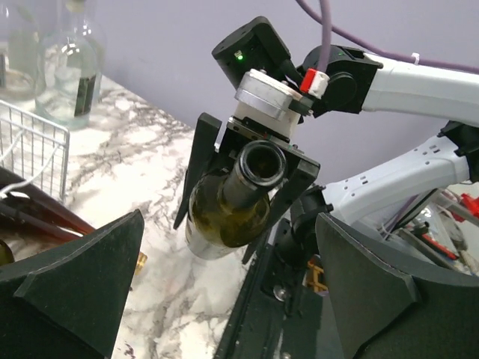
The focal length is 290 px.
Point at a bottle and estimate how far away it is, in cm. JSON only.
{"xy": [228, 212], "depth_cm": 23.4}
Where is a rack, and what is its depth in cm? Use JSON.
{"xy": [34, 143], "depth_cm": 50.0}
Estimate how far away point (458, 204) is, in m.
1.145
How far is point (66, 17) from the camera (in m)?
0.467
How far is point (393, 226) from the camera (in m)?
0.753
